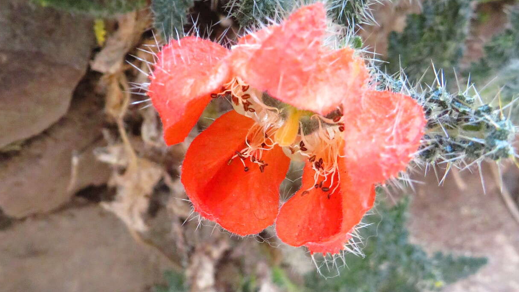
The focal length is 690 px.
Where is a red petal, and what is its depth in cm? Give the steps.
Location: (297, 62)
Edges: (237, 44), (355, 77)
Span in the image = sqrt((355 - 237)^2 + (77 - 44)^2) = 123 px
True span ≈ 1.8 cm
Depth = focal length * true span / span in the image = 690 * 1.8 / 123 = 10.1 cm
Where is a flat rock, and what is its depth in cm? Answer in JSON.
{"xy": [60, 263], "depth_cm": 26.1}
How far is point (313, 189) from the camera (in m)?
0.125
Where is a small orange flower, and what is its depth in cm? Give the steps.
Location: (285, 130)
Edges: (151, 75), (392, 177)
Span in the image = sqrt((392 - 151)^2 + (177 - 75)^2) = 262 px
True span ≈ 4.3 cm
Depth = focal length * true span / span in the image = 690 * 4.3 / 262 = 11.3 cm
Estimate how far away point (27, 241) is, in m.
0.250
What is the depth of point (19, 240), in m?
0.249
